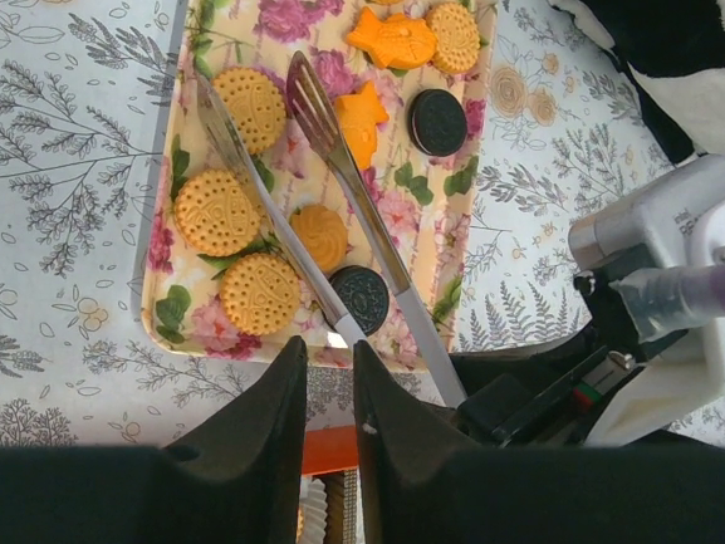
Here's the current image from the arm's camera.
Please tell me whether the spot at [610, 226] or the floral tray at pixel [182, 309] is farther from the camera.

The floral tray at pixel [182, 309]

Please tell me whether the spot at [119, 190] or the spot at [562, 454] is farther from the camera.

The spot at [119, 190]

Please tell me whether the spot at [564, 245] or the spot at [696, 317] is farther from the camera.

The spot at [564, 245]

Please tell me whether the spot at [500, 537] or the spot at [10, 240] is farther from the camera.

The spot at [10, 240]

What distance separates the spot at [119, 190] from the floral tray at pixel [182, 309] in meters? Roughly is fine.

0.07 metres

